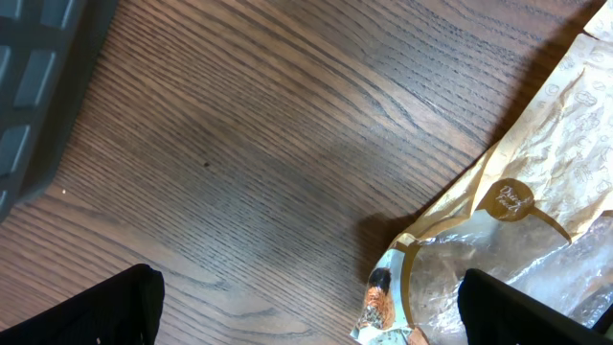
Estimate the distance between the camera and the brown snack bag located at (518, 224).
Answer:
6.3 in.
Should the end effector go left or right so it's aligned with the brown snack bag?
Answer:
Right.
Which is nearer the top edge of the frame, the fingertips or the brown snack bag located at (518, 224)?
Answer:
The brown snack bag located at (518, 224).
